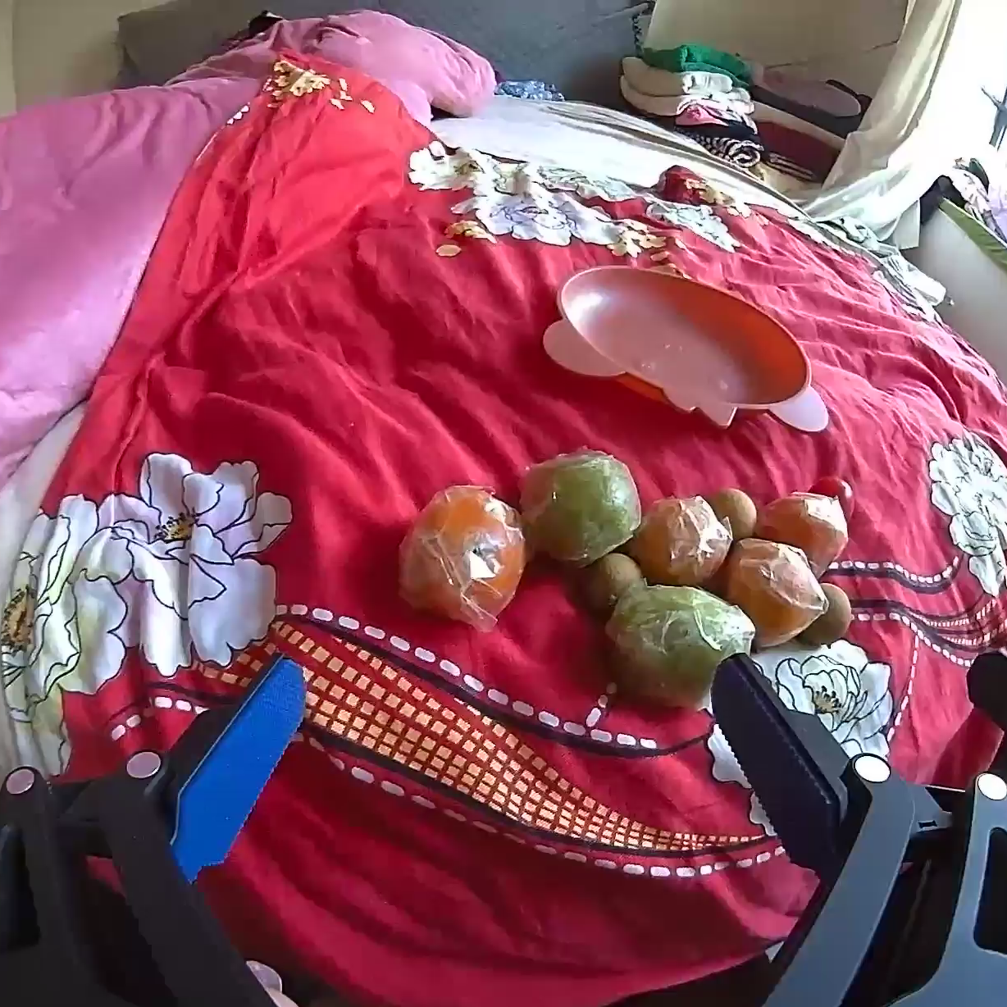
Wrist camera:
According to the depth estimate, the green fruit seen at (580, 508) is 16.5 cm from the camera.
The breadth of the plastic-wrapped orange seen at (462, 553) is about 3.8 cm.
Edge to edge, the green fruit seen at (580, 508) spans 4.1 cm.
